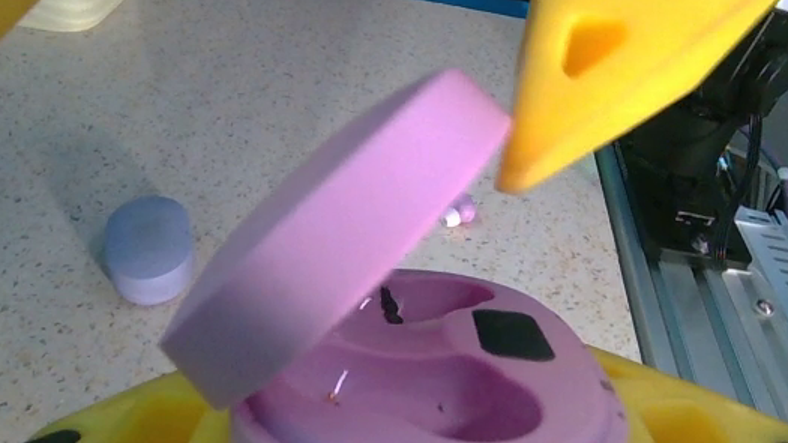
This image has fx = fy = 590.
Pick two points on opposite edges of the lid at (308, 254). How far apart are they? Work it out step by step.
Physical size ≈ 3.5 cm
Edge pixels: (185, 374), (478, 90)
Size in the image = √((478 - 185)² + (374 - 90)²) = 408 px
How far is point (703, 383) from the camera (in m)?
0.30
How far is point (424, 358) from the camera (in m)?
0.06
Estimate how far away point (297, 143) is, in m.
0.41
